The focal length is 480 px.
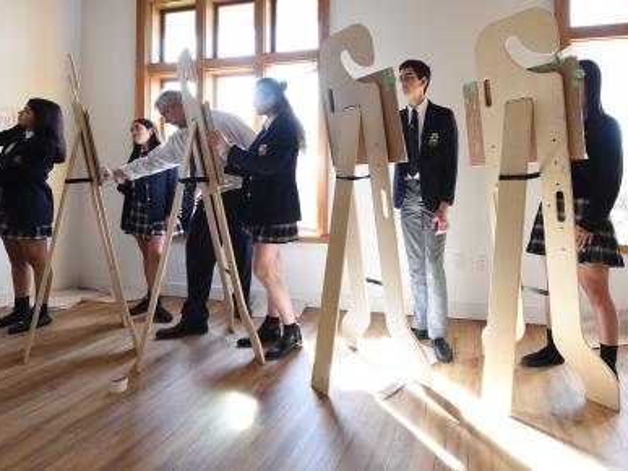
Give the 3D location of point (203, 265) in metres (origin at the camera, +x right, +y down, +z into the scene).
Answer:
(-0.59, 0.16, 2.73)

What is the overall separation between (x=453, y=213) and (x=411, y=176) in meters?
0.86

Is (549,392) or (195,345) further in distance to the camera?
(195,345)

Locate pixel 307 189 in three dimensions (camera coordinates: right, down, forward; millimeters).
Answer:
(-37, -358, 3751)

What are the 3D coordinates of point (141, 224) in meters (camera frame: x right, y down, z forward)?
(-1.07, -0.07, 3.21)

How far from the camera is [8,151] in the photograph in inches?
118

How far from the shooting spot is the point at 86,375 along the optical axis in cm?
222

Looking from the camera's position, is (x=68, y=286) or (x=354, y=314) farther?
(x=68, y=286)

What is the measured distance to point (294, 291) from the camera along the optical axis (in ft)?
12.0

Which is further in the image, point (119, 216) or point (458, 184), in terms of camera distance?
point (119, 216)

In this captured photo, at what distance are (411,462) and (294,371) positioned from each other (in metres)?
0.89

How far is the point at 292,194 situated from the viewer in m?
2.31

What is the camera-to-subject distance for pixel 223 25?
4039mm

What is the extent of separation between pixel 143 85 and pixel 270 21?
45.6 inches

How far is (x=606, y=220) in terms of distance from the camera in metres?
1.75

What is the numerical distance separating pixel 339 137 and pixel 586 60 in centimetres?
99

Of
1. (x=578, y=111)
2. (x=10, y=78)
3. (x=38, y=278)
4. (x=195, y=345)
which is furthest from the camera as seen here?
(x=10, y=78)

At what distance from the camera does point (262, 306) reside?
351 centimetres

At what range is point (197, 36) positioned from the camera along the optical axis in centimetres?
395

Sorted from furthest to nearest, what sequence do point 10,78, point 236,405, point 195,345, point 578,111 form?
point 10,78, point 195,345, point 236,405, point 578,111

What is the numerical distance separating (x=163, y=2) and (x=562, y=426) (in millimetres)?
4163

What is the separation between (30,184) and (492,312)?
266cm

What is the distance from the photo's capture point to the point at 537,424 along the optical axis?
5.15 ft
